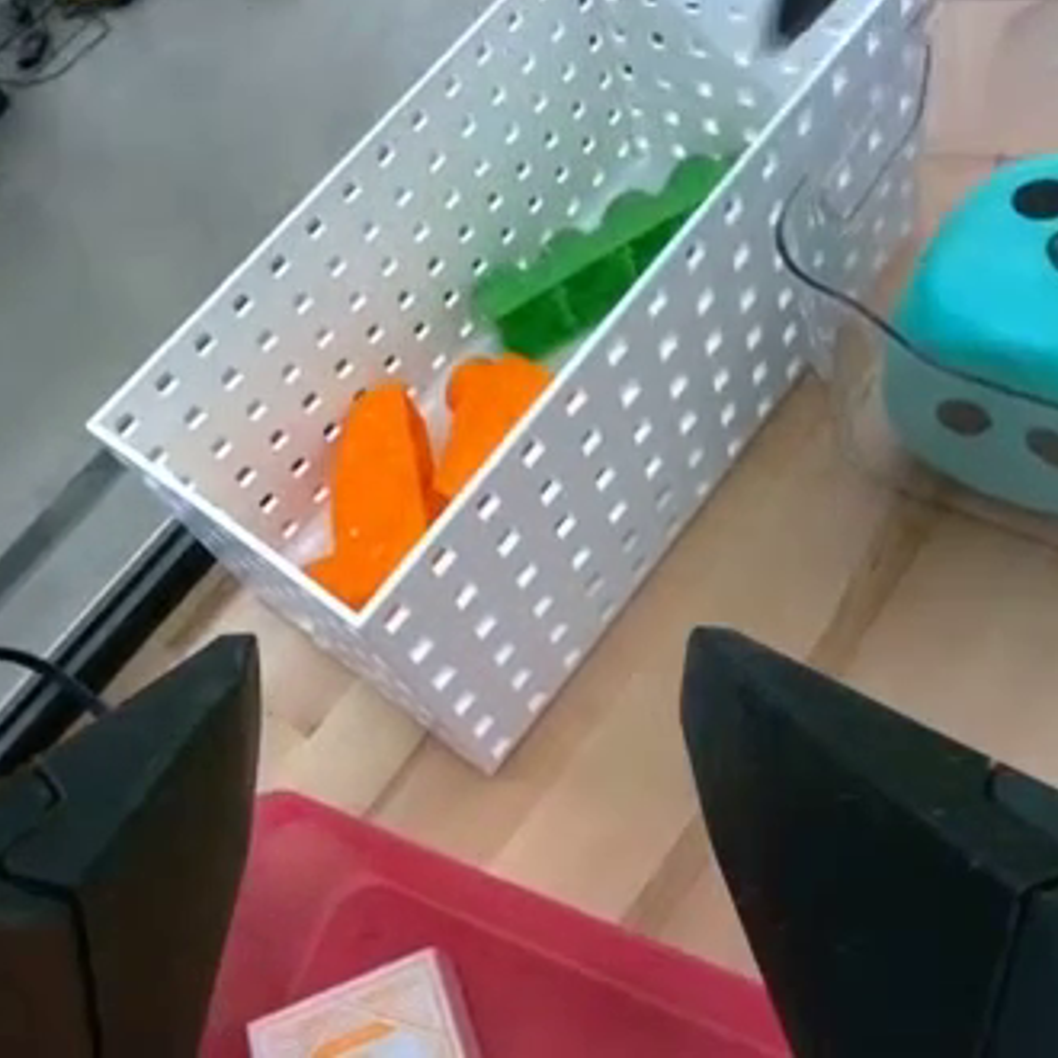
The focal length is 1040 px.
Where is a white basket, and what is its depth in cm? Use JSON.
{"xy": [607, 78], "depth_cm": 46.2}
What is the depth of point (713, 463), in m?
0.38
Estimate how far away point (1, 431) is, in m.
2.01
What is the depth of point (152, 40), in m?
2.63
